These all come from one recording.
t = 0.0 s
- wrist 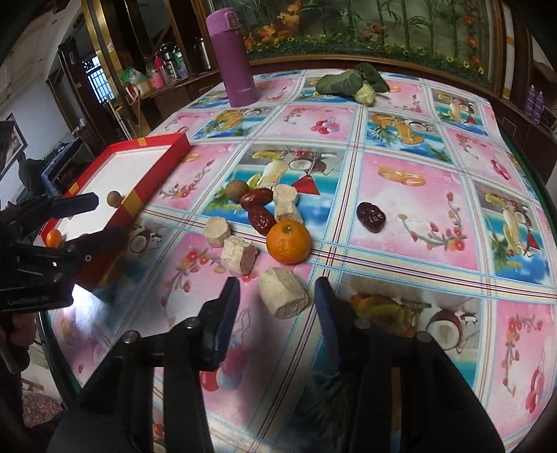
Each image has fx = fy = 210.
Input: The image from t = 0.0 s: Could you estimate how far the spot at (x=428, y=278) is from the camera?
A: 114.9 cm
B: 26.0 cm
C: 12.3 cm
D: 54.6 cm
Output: C
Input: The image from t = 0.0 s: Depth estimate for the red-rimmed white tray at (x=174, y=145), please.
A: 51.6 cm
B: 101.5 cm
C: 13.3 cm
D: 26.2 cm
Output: D
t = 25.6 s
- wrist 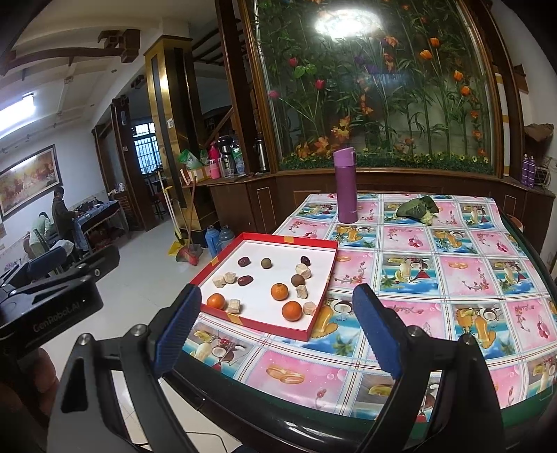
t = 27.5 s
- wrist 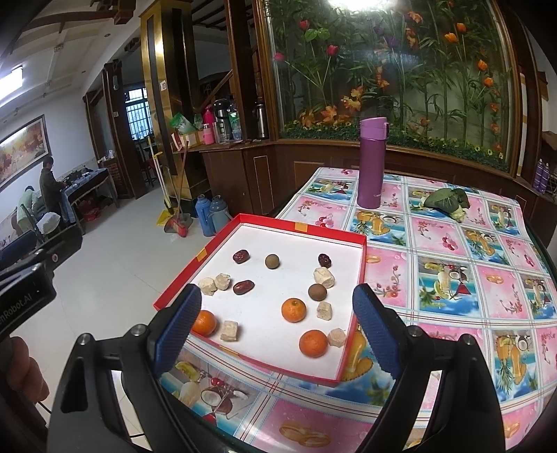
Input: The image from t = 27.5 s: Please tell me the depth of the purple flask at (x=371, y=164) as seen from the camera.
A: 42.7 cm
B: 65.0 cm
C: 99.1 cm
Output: A
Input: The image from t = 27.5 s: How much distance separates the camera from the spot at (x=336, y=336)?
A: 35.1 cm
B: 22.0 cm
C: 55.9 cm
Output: B
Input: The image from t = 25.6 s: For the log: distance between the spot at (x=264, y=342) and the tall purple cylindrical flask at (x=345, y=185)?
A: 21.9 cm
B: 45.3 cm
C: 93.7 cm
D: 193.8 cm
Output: B
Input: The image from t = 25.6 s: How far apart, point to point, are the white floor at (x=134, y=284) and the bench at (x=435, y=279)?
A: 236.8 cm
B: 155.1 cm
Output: A
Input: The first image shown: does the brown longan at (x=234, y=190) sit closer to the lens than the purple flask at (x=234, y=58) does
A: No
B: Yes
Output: B
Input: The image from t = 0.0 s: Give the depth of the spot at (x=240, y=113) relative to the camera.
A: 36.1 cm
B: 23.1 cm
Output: A
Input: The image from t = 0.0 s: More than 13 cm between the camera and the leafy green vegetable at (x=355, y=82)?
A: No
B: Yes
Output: B
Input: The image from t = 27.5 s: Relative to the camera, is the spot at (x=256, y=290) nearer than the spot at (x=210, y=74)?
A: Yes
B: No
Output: A
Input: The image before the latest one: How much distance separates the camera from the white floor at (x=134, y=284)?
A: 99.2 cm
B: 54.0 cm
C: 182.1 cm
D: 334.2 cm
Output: C
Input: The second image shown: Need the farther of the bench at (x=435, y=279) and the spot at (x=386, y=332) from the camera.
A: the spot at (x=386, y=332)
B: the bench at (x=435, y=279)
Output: B
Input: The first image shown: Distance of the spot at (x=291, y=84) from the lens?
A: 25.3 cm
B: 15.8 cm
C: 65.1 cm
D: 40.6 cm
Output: D
